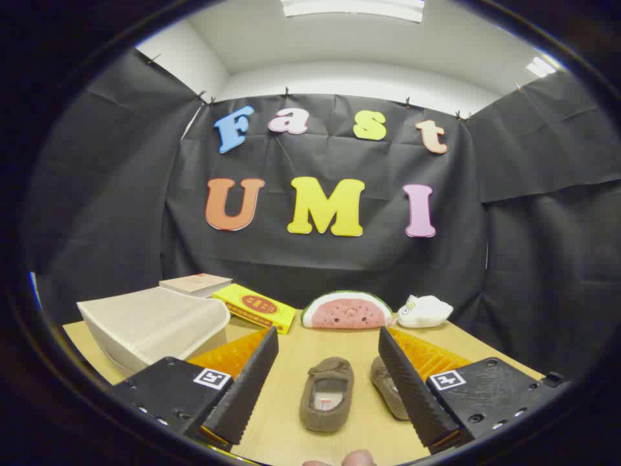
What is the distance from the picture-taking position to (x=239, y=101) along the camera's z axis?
3.638 feet

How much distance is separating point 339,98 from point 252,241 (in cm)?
112.8

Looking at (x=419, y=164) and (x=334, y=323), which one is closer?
(x=334, y=323)

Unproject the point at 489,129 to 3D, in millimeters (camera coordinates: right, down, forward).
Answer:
(1021, -730, 714)

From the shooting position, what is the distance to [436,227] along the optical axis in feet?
3.04

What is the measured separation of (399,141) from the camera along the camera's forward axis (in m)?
1.00

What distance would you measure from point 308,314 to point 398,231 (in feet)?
2.03

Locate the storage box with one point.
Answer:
(153, 327)

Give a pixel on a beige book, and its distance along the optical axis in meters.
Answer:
(196, 283), 0.669 meters

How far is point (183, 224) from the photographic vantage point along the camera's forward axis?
0.99 meters

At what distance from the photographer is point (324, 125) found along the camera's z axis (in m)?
1.04

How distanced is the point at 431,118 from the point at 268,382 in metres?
1.64

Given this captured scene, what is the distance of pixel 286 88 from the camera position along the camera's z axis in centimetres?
107.7

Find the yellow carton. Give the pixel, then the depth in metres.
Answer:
[255, 307], 0.608 metres

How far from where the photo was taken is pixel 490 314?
0.67m

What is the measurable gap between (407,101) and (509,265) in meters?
1.30

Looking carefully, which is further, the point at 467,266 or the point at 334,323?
the point at 467,266

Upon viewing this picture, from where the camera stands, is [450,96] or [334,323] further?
[450,96]

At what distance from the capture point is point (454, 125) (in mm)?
960

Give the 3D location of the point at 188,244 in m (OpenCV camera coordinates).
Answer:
(-0.660, 0.065, 0.979)
